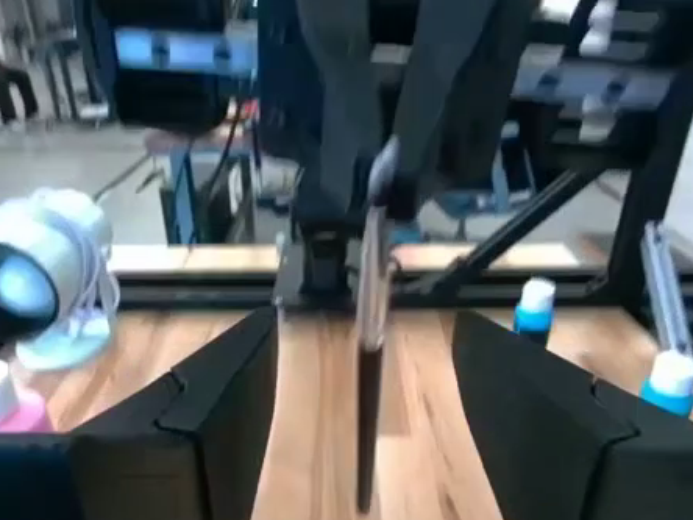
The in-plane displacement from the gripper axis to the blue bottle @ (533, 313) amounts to 7.3 in right and 6.2 in down.
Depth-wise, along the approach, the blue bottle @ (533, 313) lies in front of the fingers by 12.9 in.
